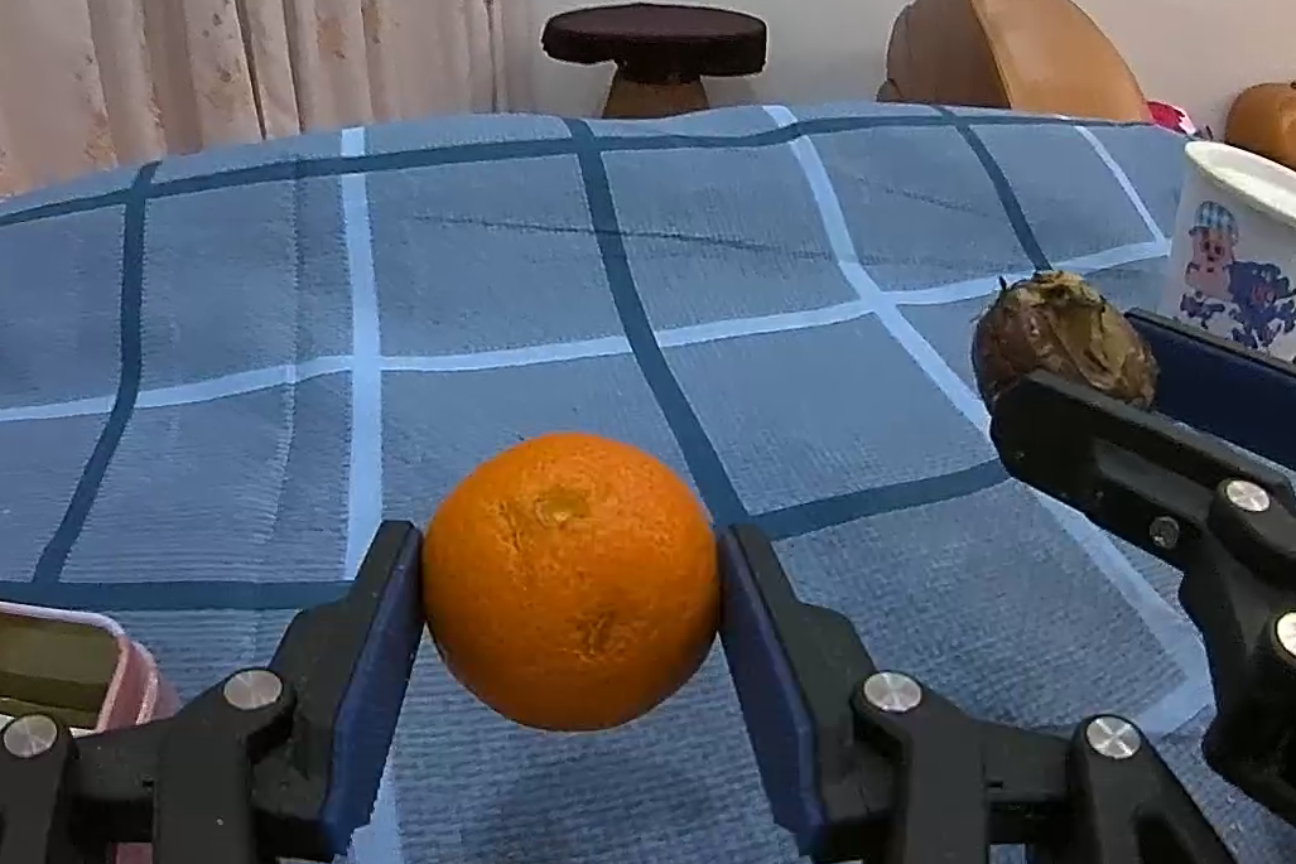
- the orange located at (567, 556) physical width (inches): 1.7
